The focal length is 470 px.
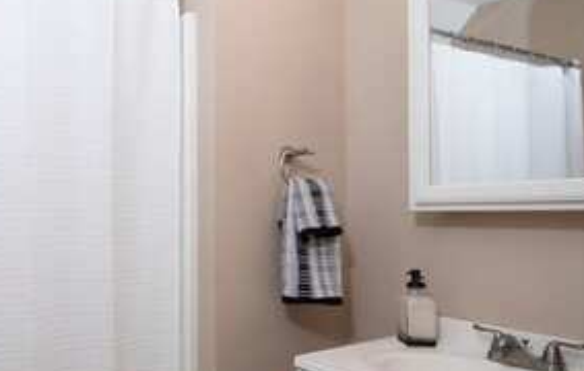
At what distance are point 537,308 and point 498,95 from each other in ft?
1.64

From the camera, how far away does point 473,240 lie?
135 centimetres

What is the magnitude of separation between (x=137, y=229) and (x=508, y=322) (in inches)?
35.7

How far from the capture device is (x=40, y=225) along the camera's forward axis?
0.97 metres

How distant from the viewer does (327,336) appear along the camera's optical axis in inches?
59.2

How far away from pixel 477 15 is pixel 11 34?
1.12 metres

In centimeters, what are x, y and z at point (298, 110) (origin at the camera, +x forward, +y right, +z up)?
(145, -1, 22)

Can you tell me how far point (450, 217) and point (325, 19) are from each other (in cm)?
68

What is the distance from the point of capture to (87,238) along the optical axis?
105 centimetres

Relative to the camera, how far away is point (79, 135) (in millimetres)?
1055

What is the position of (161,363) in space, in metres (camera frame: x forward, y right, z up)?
(1.20, -0.35, -0.48)

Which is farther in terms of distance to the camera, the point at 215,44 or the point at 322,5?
the point at 322,5

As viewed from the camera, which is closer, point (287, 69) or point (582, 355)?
point (582, 355)

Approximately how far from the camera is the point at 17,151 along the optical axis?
3.08 feet

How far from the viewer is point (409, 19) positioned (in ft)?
4.66

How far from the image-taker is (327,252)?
4.34 ft

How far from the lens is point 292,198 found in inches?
52.0

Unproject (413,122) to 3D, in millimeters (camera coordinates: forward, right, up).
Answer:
(1393, 278, 160)

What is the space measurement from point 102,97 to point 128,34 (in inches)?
8.2

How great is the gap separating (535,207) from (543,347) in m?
0.31
